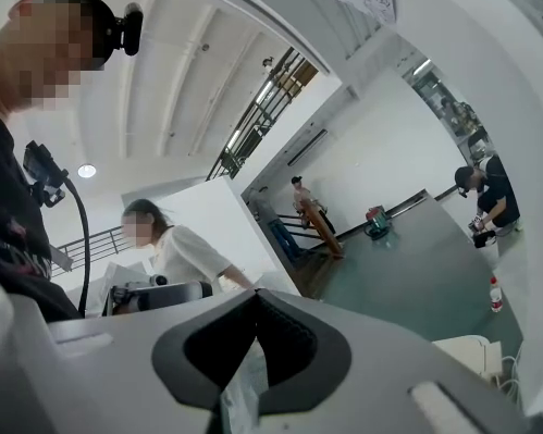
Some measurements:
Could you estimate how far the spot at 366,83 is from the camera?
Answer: I'd estimate 2622 mm.
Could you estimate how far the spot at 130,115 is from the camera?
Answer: I'd estimate 3498 mm.
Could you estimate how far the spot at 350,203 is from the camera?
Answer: I'd estimate 3740 mm.
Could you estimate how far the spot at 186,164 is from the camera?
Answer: I'd estimate 6287 mm.
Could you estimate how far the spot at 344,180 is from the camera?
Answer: I'd estimate 3667 mm.
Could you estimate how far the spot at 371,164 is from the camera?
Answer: I'd estimate 3217 mm.
